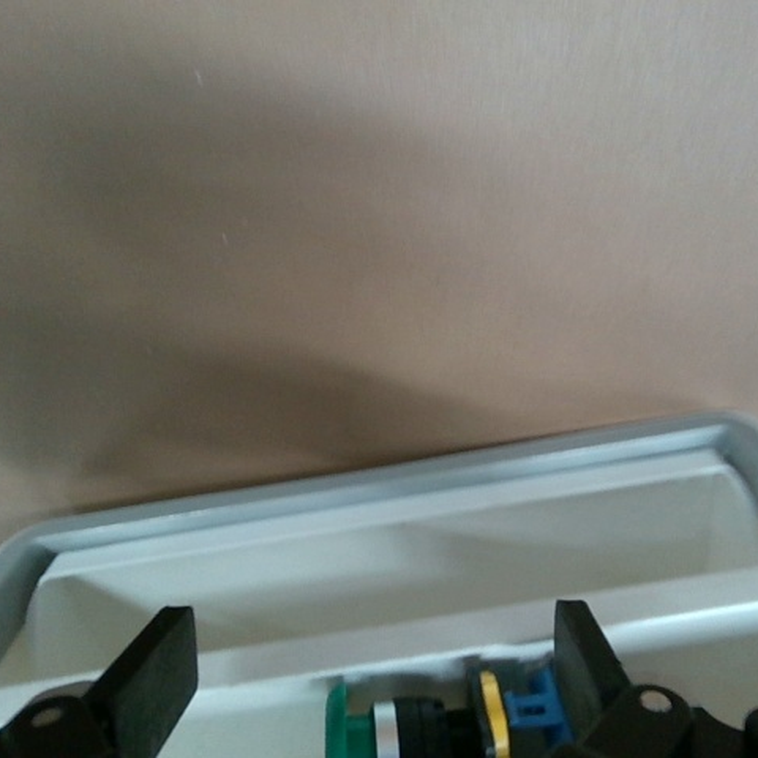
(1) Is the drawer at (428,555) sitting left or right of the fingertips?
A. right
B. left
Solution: A.
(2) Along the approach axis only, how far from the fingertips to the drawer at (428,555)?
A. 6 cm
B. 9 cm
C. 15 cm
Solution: A.
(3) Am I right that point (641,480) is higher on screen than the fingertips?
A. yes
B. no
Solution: A.
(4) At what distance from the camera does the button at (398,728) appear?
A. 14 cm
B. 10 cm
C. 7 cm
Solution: A.
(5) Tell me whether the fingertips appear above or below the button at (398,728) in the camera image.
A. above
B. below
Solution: A.
